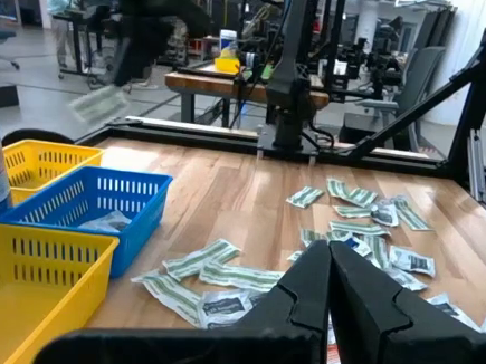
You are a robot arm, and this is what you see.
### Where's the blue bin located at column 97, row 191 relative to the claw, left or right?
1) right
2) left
2

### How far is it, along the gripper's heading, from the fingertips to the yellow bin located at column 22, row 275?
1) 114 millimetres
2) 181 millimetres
2

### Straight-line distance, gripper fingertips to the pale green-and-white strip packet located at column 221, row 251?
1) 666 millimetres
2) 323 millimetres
2

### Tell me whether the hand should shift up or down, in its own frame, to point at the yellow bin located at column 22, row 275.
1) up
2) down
2

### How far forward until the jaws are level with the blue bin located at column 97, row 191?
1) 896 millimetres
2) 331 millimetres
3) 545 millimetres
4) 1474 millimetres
2

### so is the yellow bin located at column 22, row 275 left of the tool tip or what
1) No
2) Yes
2

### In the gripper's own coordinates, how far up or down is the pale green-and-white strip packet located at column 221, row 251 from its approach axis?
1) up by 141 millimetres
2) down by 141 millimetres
2

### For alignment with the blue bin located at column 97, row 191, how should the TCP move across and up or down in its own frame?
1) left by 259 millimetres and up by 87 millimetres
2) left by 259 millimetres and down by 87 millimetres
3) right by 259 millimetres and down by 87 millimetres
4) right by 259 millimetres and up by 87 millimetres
2

